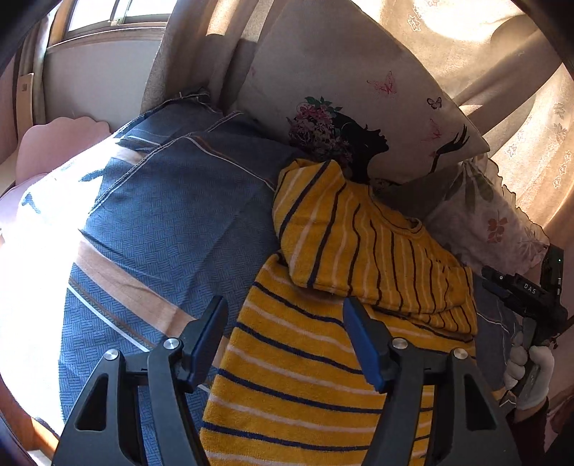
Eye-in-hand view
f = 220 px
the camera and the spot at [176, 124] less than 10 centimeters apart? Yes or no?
No.
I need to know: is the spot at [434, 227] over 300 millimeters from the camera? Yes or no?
Yes.
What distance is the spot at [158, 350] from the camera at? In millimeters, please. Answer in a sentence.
From the lens, the spot at [158, 350] is about 66 millimeters away.
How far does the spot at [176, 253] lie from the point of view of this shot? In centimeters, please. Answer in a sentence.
The spot at [176, 253] has a depth from the camera of 17.5 centimeters.
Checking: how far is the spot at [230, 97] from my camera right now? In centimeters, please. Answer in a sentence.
The range from the camera to the spot at [230, 97] is 36.1 centimeters.
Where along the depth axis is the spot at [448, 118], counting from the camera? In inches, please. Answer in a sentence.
From the lens, the spot at [448, 118] is about 8.2 inches away.
